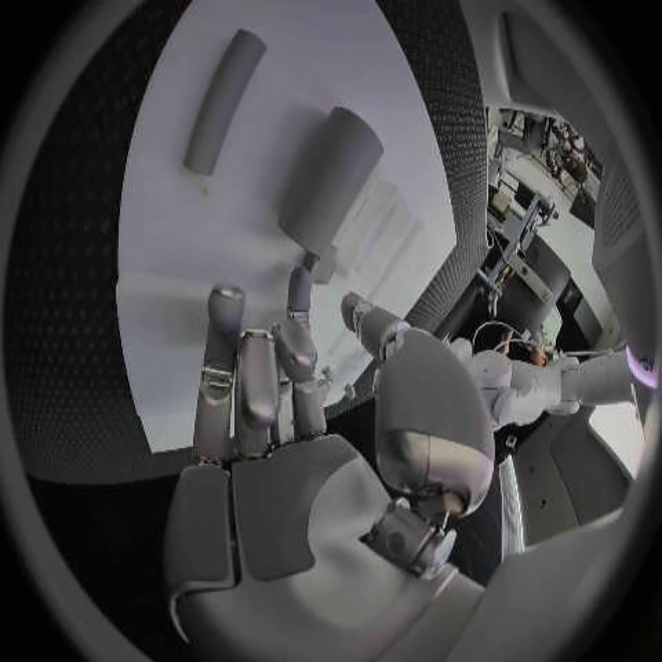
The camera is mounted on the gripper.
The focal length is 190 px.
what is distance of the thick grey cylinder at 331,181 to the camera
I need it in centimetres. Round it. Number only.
7

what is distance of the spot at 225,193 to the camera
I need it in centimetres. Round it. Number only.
8

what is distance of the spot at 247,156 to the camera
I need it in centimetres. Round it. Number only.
7

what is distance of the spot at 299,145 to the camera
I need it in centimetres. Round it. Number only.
8

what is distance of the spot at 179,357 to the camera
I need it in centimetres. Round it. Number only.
12

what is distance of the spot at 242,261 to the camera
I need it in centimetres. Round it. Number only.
11

